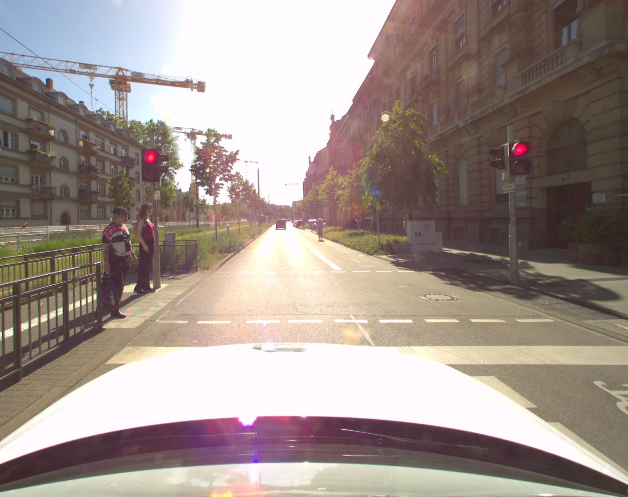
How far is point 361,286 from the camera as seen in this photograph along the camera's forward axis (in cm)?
776

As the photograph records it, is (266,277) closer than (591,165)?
Yes

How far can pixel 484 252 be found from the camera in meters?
13.9

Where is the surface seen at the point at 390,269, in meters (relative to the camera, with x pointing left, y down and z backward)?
(-2.33, 0.62, -10.65)

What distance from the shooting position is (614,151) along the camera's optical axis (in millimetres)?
10930

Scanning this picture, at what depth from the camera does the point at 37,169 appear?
2934 centimetres

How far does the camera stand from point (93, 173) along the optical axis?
39.0m

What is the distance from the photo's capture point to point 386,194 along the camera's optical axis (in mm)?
17148

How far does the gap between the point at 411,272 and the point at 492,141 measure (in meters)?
10.1

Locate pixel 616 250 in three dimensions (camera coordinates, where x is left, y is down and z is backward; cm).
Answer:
(-841, -2, -1025)

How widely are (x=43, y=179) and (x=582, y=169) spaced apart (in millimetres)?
42285

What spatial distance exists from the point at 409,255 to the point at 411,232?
167 centimetres

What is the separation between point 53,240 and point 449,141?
25085mm

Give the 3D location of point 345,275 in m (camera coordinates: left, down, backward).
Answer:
(-0.80, 0.72, -9.27)

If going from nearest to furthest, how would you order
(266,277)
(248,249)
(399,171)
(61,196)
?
(266,277) → (399,171) → (248,249) → (61,196)

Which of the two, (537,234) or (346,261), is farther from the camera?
(537,234)

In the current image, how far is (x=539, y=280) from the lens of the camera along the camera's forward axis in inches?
329

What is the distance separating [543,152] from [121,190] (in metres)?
27.1

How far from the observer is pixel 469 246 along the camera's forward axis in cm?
1641

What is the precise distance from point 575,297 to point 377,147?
1128 cm

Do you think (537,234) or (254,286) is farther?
(537,234)

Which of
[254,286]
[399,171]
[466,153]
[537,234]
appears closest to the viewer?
[254,286]

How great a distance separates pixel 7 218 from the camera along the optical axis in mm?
26027
